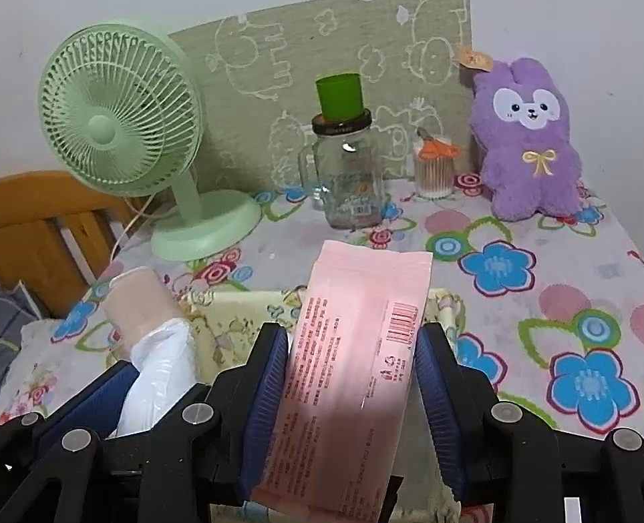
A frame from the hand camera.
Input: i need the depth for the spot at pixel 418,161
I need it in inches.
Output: 20.5 in
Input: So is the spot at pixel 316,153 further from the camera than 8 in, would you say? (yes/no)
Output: Yes
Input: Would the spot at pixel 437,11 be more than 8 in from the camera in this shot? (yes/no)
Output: Yes
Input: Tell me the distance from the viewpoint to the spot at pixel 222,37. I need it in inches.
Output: 20.6 in
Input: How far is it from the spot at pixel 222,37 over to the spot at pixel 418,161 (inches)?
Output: 13.3 in
